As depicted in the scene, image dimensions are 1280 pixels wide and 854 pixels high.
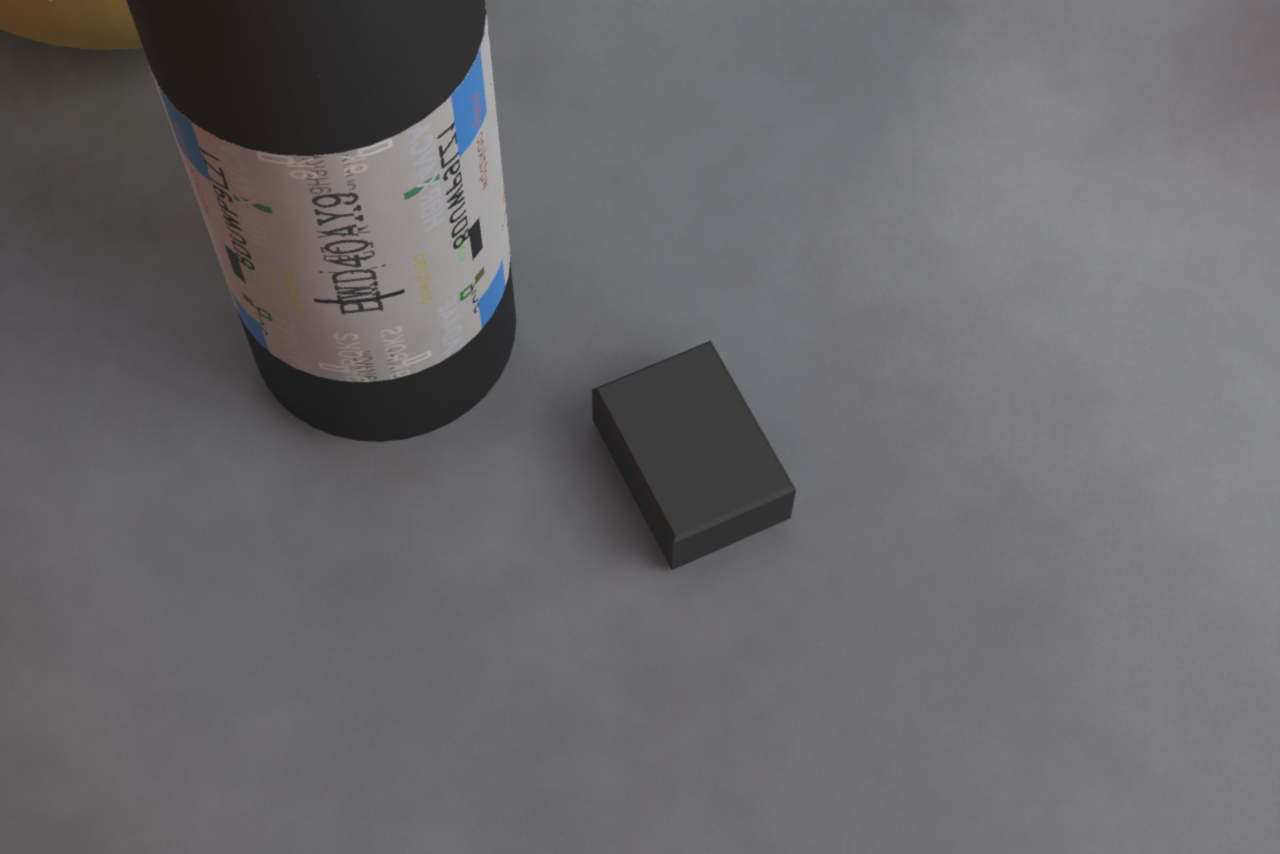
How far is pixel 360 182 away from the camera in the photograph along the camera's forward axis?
46.6 centimetres

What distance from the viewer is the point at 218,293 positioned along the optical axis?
24.22 inches

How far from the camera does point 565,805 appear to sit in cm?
53.5

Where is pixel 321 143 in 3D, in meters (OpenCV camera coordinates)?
(-0.078, -0.070, 0.449)

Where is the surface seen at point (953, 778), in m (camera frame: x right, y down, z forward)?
(0.093, 0.104, 0.540)

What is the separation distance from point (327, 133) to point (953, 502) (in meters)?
0.242

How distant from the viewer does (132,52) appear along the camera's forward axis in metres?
0.662

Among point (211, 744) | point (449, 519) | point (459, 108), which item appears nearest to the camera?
point (459, 108)

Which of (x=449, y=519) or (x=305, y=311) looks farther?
(x=449, y=519)

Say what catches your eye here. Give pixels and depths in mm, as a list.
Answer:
- block (692,454): 562 mm

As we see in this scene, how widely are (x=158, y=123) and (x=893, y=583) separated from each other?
30.5cm

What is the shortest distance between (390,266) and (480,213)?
0.032 m

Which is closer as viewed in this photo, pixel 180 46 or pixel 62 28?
pixel 180 46

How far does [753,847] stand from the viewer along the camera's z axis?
20.85 inches

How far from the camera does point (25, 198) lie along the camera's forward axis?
2.075 ft

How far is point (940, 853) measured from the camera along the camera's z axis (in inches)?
20.84

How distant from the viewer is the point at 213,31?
1.357 ft

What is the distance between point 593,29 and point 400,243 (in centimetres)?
20.4
